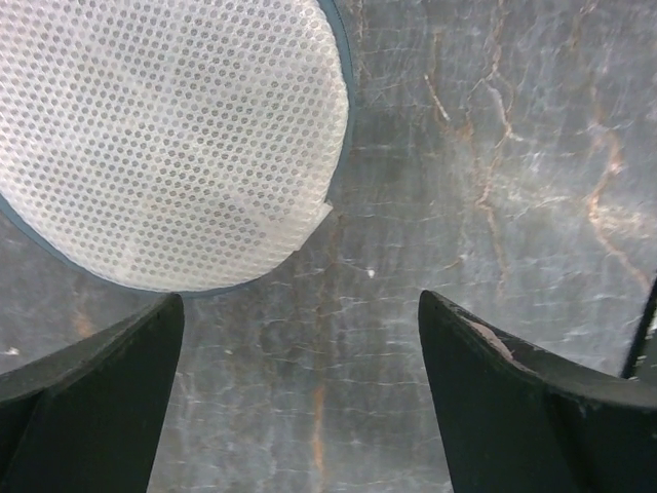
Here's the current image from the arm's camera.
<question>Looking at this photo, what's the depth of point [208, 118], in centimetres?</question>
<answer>17.5 cm</answer>
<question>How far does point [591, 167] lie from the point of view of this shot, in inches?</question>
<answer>11.0 in</answer>
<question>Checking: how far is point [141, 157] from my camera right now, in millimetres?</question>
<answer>180 mm</answer>
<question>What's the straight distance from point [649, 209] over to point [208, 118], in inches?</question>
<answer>10.4 in</answer>
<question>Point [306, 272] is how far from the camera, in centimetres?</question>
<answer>28.8 cm</answer>
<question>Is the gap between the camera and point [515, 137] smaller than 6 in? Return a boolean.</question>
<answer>false</answer>
